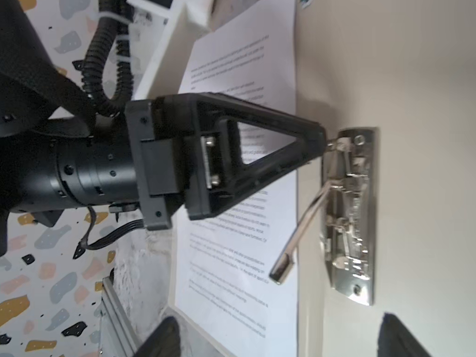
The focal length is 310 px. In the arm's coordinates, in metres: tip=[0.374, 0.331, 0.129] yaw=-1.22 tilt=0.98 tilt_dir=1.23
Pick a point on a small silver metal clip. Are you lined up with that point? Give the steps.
Small silver metal clip: pixel (346, 196)
Going straight down, the gripper lands at: (428, 268)
Gap right in the picture ~ -0.049 m
Gap up in the picture ~ 0.035 m
Picture right, in the arm's axes = (cos(yaw), sin(yaw)) = (cos(-1.22), sin(-1.22)) = (0.344, -0.939)
Picture up, in the arm's axes = (-sin(yaw), cos(yaw)) = (0.939, 0.344)
Move = gap right * picture right + gap up * picture up = -0.049 * (0.344, -0.939) + 0.035 * (0.939, 0.344) = (0.016, 0.058) m
New position = tip + move = (0.374, 0.331) + (0.016, 0.058) = (0.390, 0.389) m
Distance to move = sqrt(0.016**2 + 0.058**2) = 0.060 m
Lined up (within 0.02 m)? 0.060 >= 0.02, so no
